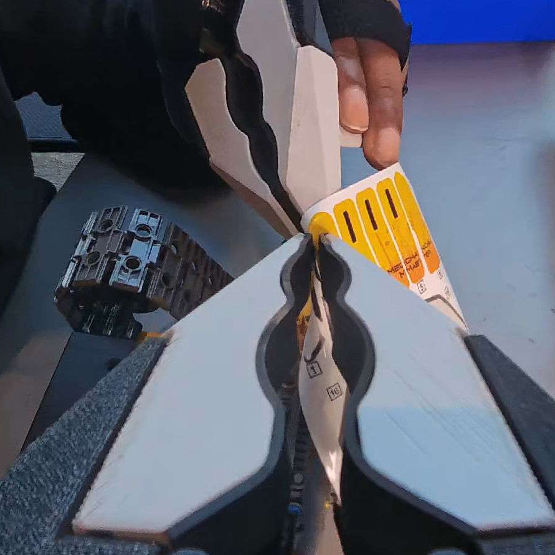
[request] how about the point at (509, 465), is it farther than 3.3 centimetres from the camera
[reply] yep
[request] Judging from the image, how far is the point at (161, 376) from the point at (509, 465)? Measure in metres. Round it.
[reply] 0.06
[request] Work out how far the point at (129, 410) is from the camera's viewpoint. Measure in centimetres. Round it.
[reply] 8
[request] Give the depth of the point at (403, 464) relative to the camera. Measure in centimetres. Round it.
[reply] 7
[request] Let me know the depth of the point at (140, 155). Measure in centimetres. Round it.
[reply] 39
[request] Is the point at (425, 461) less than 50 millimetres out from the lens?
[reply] nope
